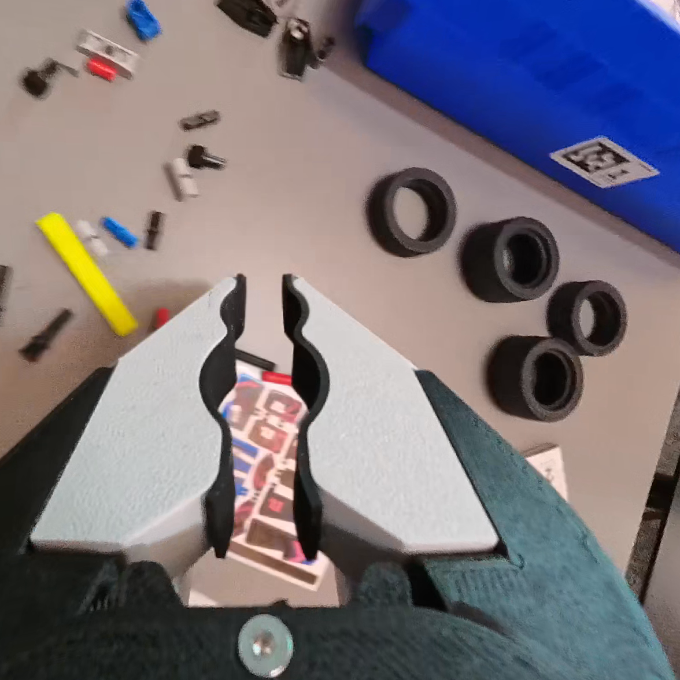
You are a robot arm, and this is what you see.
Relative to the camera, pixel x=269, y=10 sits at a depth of 20.4 centimeters.
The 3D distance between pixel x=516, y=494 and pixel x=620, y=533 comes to 28.4 centimeters.
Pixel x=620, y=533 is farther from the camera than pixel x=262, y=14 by 10.8 centimeters.
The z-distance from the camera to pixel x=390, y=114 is 23.9 centimeters.
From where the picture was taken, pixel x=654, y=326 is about 32.5 centimeters away.
